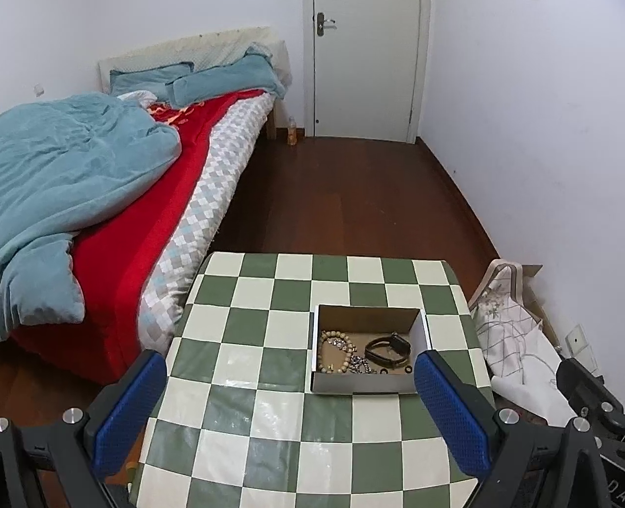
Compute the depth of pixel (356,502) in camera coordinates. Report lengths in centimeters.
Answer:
around 30.9 cm
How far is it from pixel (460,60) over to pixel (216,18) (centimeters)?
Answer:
around 174.2 cm
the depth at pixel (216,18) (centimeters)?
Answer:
around 166.9 cm
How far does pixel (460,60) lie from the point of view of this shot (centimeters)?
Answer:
around 142.7 cm
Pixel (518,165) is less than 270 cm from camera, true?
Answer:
yes
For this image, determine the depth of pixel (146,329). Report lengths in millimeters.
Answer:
around 515 mm
